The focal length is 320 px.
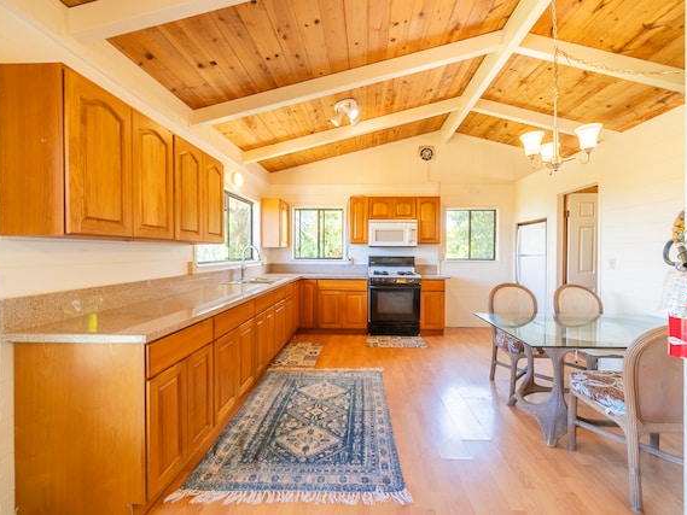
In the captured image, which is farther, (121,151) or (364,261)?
(364,261)

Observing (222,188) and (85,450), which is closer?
(85,450)

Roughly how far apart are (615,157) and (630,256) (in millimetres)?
1007

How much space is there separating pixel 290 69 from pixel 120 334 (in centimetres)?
219

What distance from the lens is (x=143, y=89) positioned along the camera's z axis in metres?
2.16

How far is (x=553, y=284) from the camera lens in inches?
157

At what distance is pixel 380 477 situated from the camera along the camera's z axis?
1667 mm

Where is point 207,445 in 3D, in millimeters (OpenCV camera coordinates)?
(-835, 1158, 1974)

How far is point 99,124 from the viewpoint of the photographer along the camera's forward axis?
146cm

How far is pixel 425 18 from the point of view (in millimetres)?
2229

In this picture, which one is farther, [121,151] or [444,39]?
[444,39]

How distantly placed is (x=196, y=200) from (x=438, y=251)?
375cm

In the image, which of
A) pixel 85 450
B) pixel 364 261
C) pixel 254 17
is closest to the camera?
pixel 85 450

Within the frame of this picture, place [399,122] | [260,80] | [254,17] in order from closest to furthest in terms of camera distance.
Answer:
[254,17] < [260,80] < [399,122]

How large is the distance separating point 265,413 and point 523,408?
1.86 m

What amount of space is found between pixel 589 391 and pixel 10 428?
2.82m

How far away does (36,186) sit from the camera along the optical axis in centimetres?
133

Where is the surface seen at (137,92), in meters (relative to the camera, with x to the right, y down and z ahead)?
(-1.34, -1.08, 2.10)

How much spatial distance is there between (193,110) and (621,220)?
408 centimetres

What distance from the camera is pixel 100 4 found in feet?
5.27

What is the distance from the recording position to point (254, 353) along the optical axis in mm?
2695

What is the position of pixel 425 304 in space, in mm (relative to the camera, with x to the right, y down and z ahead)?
(1195, 680, 4532)

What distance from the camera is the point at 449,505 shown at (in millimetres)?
1478
